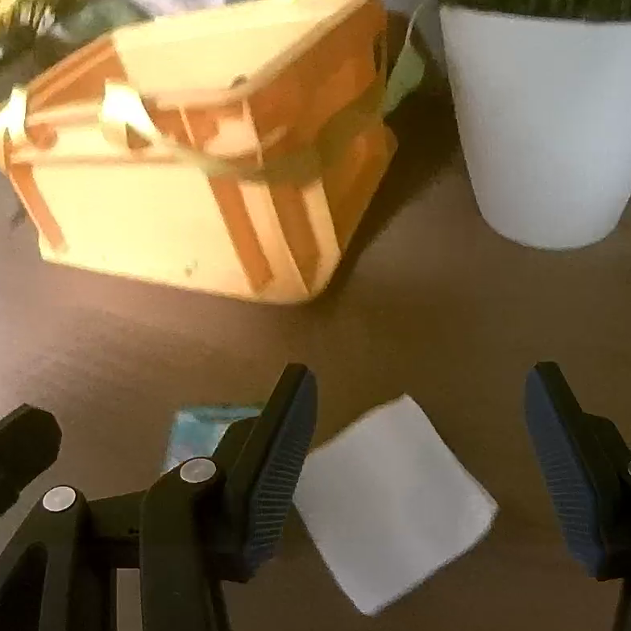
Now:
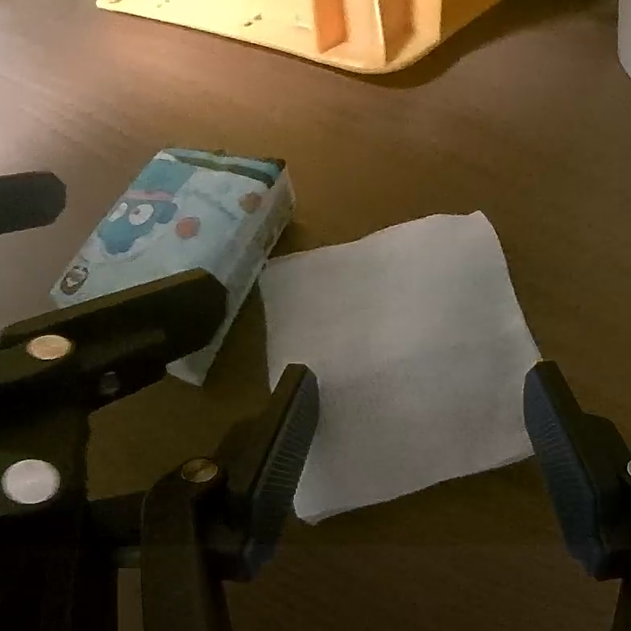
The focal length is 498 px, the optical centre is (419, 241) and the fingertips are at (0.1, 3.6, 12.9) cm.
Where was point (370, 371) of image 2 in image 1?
[367, 526]
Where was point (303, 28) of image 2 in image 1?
[234, 272]
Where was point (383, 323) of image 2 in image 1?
[367, 492]
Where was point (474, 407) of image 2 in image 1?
[441, 521]
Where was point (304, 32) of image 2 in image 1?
[236, 276]
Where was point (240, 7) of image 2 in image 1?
[176, 256]
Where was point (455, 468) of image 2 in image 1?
[434, 563]
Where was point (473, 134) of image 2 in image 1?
[387, 330]
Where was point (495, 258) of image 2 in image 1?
[429, 431]
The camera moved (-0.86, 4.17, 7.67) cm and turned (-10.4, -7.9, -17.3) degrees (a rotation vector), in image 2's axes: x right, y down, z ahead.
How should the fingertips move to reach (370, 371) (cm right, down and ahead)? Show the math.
In image 1: (367, 526)
Lens distortion: too large to triangulate
Estimated depth ≈ 12.9 cm
Right of the camera = (x − centre x) × depth ÷ focal length = (370 − 419) × 12.9 ÷ 498 = -1.3 cm
Down from the camera = (y − centre y) × depth ÷ focal length = (371 − 241) × 12.9 ÷ 498 = 3.4 cm
From the fingertips = (right, down, depth) − fingertips = (-1.3, 3.4, 12.9) − (0.1, 3.6, 12.9) = (-1.4, -0.2, 0.0) cm
Is that point where the fingertips would close? yes
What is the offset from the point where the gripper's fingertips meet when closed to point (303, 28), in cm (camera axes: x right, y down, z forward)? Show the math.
In image 1: (234, 272)
Lens distortion: too large to triangulate
Estimated depth ≈ 22.8 cm
Right of the camera ≈ -5.8 cm
Down from the camera ≈ -10.7 cm
From the fingertips = (right, down, depth) − fingertips = (-5.8, -10.7, 22.8) − (0.1, 3.6, 12.9) = (-5.9, -14.3, 9.9) cm
Is that point where the fingertips would close? no
